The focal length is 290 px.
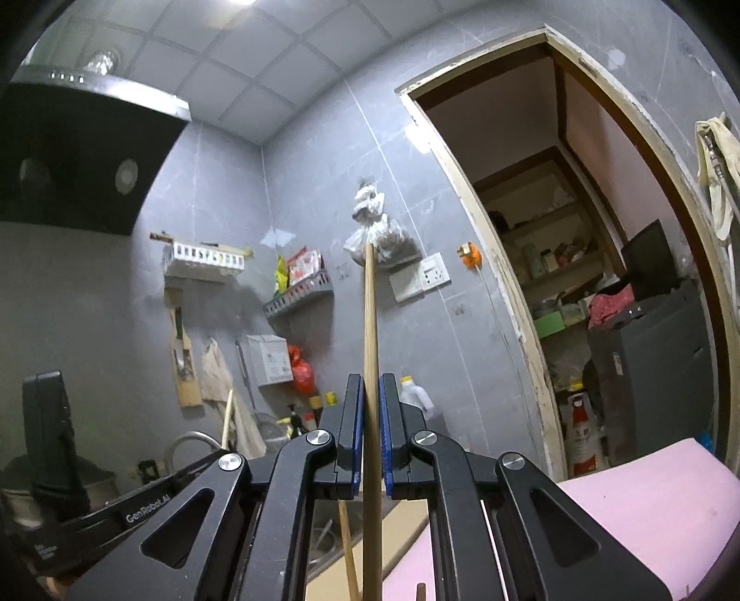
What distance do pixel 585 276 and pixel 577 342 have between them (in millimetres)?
450

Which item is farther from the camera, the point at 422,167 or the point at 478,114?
the point at 478,114

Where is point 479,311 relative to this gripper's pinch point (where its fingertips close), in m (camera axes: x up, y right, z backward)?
(0.029, 0.291, -0.573)

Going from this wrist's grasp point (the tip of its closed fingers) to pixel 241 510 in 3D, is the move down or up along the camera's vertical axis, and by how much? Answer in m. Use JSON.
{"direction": "down", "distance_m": 0.017}

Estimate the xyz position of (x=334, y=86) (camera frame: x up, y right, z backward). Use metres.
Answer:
(1.048, -0.153, -1.035)

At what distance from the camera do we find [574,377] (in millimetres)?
1488

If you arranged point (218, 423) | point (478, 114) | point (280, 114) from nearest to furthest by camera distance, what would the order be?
point (218, 423) < point (280, 114) < point (478, 114)

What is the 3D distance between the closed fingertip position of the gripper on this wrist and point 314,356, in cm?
89.4

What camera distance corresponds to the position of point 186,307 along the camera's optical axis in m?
0.728

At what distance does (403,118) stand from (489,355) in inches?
32.86

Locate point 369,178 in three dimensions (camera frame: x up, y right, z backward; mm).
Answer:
(445, 9, -900)

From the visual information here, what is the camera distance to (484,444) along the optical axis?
2.177 ft

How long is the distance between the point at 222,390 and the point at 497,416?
741 millimetres

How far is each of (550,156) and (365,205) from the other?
172.4 centimetres

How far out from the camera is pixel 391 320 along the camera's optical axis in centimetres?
83.4

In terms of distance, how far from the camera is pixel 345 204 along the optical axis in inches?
37.36

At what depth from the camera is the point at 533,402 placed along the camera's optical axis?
611mm

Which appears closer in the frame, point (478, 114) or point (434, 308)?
point (434, 308)

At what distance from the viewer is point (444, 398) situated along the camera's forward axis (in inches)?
28.90

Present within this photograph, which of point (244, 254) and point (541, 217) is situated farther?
point (541, 217)

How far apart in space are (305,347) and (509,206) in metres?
1.740

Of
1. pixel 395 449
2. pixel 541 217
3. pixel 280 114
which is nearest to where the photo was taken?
pixel 395 449

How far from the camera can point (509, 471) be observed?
6.1 cm

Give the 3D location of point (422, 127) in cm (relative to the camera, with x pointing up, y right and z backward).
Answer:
(60.9, 18.6, -80.6)

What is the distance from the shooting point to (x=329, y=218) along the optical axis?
0.986 m

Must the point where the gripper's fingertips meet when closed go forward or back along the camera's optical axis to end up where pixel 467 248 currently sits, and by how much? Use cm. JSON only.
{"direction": "forward", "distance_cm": 56.6}

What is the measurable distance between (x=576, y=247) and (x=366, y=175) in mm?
1574
